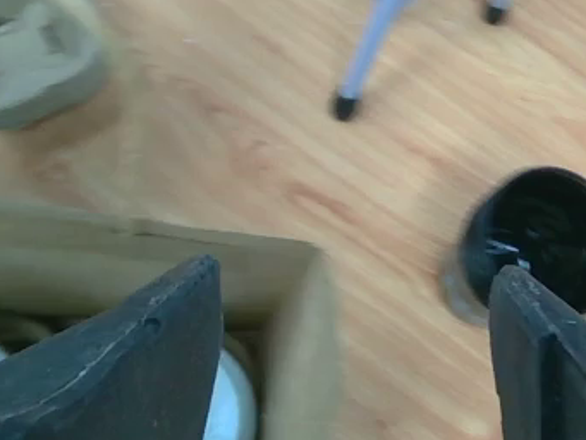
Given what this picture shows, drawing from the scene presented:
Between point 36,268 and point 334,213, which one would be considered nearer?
point 36,268

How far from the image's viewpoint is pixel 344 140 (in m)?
0.543

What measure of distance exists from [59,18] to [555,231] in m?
0.342

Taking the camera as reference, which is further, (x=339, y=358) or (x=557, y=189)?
(x=557, y=189)

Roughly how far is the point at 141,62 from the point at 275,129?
107 millimetres

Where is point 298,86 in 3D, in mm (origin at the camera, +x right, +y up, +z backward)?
(6, 100, -550)

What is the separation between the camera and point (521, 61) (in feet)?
1.896

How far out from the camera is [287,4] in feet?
1.860

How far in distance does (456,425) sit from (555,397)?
1.435 feet

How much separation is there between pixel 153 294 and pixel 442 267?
41.6 cm

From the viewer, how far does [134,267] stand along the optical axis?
0.289m

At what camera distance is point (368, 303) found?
51.4 cm

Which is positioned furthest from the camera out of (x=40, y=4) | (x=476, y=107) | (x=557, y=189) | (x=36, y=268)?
(x=476, y=107)

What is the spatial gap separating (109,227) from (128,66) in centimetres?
32.1

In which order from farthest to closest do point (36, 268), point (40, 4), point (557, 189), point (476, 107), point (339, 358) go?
point (476, 107)
point (40, 4)
point (557, 189)
point (36, 268)
point (339, 358)

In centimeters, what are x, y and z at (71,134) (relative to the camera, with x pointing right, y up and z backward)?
(-14.9, 5.9, -52.2)

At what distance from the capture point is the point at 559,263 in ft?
1.483

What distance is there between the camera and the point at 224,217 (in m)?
0.519

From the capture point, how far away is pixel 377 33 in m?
0.466

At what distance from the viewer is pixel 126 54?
542 millimetres

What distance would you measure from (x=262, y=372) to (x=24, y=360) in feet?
1.025

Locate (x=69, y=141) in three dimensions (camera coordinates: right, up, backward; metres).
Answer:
(-0.149, 0.054, -0.521)
